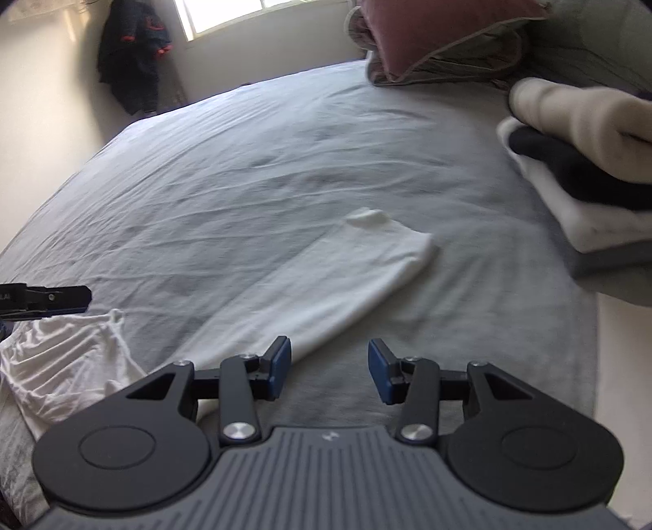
If you stretched a string from the grey sheet at (285, 143) straight to the point at (226, 369), how long would it be?
49.1 centimeters
Tell me how far into the scene the grey sheet at (285, 143) sits, measured from the camera.
50.3 centimeters
What distance is the point at (226, 369) from the camera at?
8.7 centimeters
What's the depth of the point at (346, 71) in this frame?
97.9 centimeters
Can you see whether the point at (267, 59) or the point at (341, 319) is farther from the camera?
the point at (267, 59)
